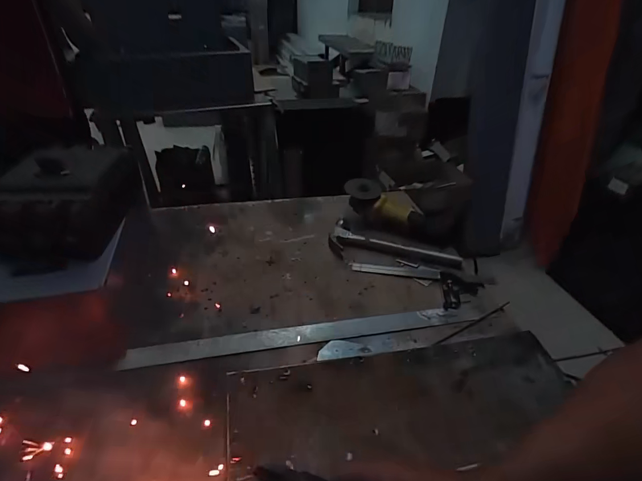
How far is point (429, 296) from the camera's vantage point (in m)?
0.719

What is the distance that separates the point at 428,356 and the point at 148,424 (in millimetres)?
439

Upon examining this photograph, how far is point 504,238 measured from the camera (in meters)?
1.932

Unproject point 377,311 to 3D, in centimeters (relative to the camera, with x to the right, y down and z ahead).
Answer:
(11.2, 14.2, 70.3)

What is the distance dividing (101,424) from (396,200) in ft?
2.570

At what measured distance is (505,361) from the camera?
589 millimetres

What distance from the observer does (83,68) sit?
50.45 inches

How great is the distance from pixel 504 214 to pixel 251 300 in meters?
1.633

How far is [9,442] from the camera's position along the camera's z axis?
1.554ft

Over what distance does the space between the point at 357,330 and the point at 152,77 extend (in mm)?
1155

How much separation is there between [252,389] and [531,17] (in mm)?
2084

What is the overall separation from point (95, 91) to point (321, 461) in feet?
5.146

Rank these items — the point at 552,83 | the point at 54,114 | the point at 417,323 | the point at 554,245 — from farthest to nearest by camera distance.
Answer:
the point at 554,245, the point at 552,83, the point at 54,114, the point at 417,323

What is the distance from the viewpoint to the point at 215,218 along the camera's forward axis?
94.5cm

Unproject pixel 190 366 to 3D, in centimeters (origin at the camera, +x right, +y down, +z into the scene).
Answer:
(-21.3, 20.7, 58.0)

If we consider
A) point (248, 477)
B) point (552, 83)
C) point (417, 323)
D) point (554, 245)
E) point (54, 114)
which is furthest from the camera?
point (554, 245)

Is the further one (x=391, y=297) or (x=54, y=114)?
(x=54, y=114)

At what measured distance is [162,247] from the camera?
826mm

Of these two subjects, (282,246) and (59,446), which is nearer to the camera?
(59,446)

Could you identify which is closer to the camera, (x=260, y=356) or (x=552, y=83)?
(x=260, y=356)

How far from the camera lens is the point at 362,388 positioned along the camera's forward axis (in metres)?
0.540

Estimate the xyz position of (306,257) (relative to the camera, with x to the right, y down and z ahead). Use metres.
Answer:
(-0.034, 0.039, 0.824)

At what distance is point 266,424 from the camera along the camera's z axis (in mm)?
481
